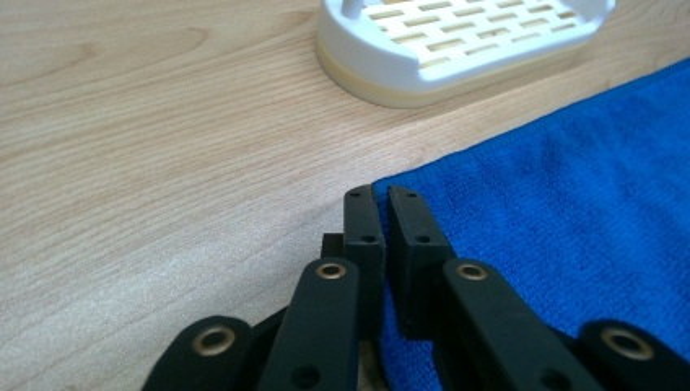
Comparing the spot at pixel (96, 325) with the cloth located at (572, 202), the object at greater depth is the cloth located at (572, 202).
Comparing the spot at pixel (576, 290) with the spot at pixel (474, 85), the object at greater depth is the spot at pixel (474, 85).
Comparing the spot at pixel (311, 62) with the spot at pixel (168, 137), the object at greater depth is the spot at pixel (311, 62).
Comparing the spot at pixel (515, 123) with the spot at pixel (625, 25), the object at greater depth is the spot at pixel (625, 25).
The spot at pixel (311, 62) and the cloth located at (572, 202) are 4.7 in apart.
